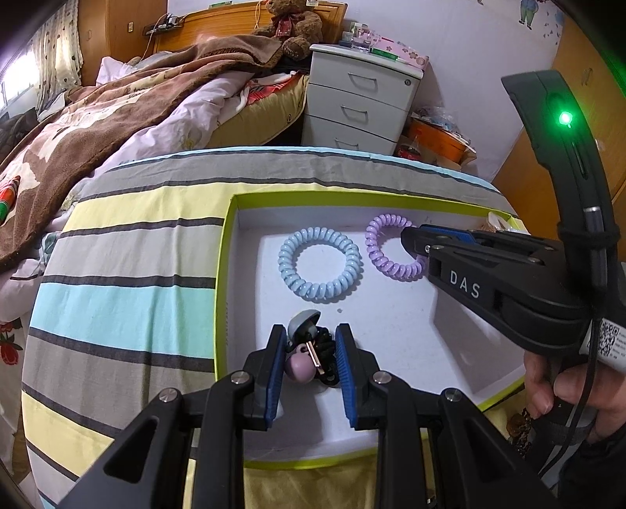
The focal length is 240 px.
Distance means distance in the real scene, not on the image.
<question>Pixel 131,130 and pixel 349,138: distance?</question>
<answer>~76.8 centimeters</answer>
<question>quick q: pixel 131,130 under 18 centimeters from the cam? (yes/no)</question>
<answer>no</answer>
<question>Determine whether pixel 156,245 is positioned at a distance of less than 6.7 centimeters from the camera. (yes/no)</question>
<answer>no</answer>
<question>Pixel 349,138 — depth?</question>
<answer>~84.5 centimeters</answer>
